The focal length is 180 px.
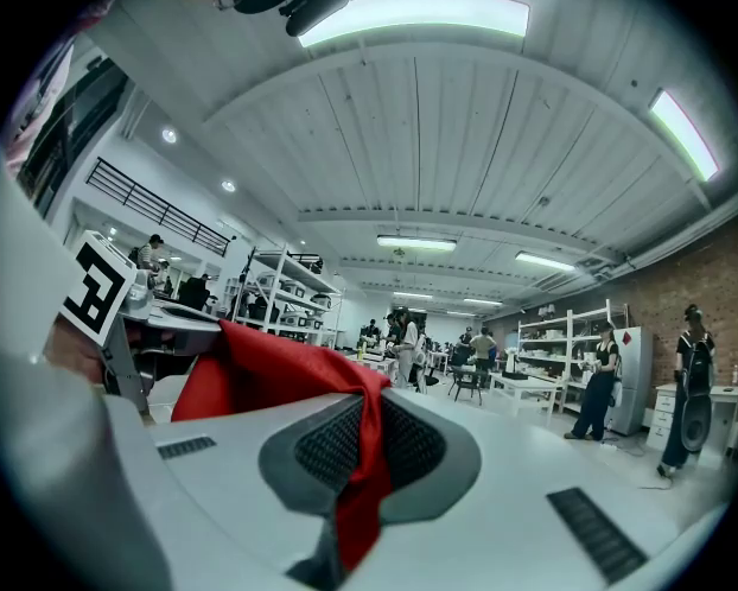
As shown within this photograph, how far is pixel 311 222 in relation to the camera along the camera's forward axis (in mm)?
2771

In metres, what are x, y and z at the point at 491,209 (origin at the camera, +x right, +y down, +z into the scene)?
(1.659, -1.170, 1.969)

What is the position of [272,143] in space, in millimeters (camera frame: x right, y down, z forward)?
(-1115, -1728, 1509)

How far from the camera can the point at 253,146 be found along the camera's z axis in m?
1.532

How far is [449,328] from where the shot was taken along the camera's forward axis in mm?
5096

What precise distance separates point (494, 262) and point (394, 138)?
10.437ft

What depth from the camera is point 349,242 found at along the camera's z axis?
3.721 meters

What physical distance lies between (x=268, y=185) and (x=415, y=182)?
2.038 m

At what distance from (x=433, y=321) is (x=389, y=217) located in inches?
150.07

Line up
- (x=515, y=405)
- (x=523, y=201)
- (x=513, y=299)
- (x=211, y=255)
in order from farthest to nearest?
(x=211, y=255), (x=513, y=299), (x=523, y=201), (x=515, y=405)

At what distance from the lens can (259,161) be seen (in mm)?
1775

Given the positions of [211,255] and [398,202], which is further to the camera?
[211,255]

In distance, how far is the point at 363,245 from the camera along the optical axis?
12.164 feet

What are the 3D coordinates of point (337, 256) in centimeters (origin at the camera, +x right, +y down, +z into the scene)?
(-79.5, -97.2, 438.9)

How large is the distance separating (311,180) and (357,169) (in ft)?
2.307

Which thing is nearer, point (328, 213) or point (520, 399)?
point (520, 399)

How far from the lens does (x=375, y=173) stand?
1875mm

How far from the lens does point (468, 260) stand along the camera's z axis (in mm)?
3464

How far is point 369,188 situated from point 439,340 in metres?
4.633

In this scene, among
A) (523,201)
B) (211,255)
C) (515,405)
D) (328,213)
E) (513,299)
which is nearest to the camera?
(515,405)

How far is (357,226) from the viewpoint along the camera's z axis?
302.6 centimetres

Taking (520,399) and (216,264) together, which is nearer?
(520,399)

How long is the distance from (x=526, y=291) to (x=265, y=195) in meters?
6.156
